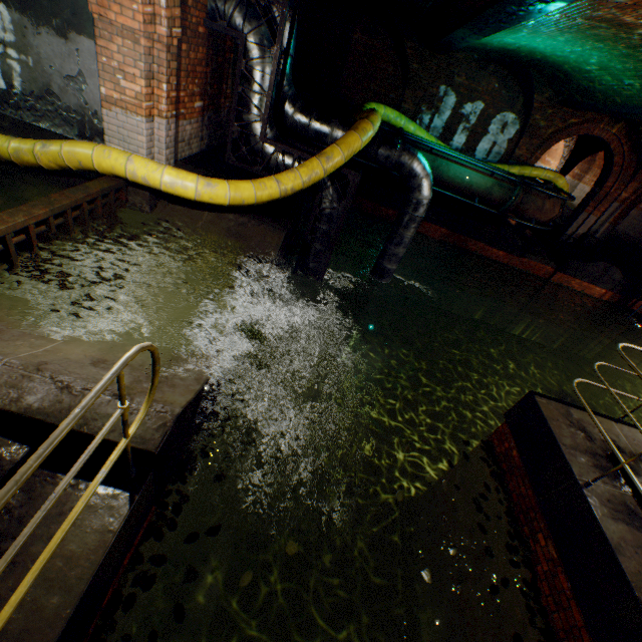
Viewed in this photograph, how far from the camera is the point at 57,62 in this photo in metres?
5.13

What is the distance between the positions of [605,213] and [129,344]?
1869 cm

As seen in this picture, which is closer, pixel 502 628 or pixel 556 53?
pixel 502 628

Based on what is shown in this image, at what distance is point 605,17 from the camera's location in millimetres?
4805

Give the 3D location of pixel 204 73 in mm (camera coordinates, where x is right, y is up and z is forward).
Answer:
(-2163, 4577, 5941)

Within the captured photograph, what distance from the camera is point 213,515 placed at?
6508 mm

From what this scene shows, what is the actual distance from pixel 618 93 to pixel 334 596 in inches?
526

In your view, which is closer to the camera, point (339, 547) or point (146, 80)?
point (146, 80)

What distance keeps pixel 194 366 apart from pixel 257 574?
5315 mm

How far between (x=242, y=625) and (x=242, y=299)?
5.81m

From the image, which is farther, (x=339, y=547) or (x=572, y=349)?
(x=572, y=349)

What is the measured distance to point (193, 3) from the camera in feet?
16.2

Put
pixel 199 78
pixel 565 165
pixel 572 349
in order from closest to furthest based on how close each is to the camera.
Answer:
pixel 199 78, pixel 572 349, pixel 565 165

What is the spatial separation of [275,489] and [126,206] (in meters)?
6.73

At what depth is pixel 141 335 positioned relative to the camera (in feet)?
12.1

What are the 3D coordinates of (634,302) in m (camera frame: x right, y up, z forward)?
(14.06, 0.83, 14.40)

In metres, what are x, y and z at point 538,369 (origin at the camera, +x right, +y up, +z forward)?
(10.43, -2.34, 15.41)

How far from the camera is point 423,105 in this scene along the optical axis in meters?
12.8

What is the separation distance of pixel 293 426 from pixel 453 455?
206 inches

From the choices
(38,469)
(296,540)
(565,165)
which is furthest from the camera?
(565,165)

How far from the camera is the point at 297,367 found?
10766 mm

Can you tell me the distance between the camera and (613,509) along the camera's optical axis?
380 centimetres

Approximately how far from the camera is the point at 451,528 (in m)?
5.96
